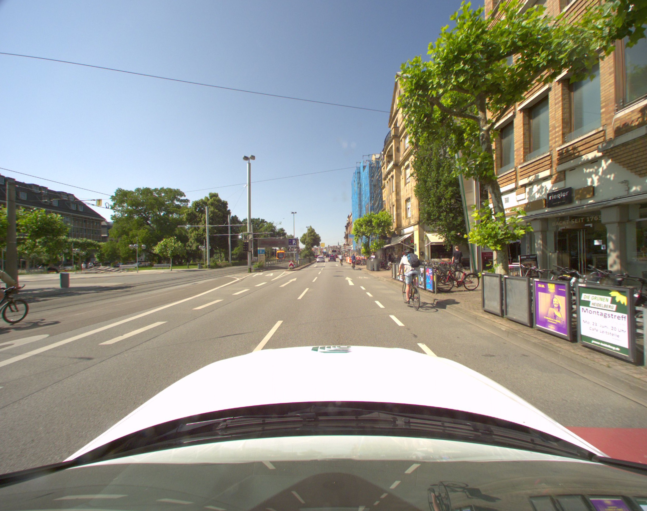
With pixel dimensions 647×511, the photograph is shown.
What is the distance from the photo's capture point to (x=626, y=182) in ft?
22.1

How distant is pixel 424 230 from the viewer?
74.2 feet

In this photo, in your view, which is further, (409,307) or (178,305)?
(178,305)

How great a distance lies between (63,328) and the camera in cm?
620

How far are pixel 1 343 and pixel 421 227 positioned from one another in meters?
23.8

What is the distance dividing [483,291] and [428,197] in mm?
14923

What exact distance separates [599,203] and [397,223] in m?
20.8

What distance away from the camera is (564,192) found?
856 centimetres

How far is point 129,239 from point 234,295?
5909 centimetres

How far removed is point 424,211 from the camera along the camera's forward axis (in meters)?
19.4

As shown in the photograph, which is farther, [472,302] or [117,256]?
[117,256]

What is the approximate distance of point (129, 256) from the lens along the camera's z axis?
5236cm

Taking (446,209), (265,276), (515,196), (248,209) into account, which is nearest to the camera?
(515,196)

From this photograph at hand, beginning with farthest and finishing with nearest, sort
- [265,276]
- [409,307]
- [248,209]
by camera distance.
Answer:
[248,209] > [265,276] > [409,307]

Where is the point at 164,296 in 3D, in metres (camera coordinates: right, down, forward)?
(-7.84, 1.99, 11.61)

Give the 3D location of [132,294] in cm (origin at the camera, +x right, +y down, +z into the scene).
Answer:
(-1064, 218, 1318)

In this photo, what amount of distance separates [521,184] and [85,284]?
30254mm

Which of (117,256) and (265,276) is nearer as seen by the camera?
(265,276)

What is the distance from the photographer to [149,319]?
6.73 metres

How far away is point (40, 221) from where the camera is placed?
1505cm

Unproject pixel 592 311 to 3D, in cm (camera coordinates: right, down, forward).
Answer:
(389, 84, 357)

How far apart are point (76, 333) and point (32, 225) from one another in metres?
15.7

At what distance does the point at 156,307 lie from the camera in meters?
8.70
